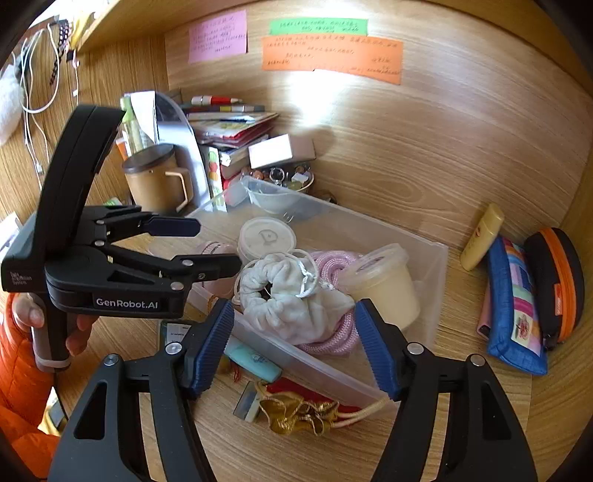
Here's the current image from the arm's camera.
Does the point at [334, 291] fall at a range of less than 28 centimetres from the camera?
yes
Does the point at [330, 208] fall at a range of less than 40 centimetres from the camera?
yes
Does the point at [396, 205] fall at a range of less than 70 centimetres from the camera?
yes
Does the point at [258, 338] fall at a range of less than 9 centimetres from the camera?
no
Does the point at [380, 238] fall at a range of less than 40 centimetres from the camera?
yes
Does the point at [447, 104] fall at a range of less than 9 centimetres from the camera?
no
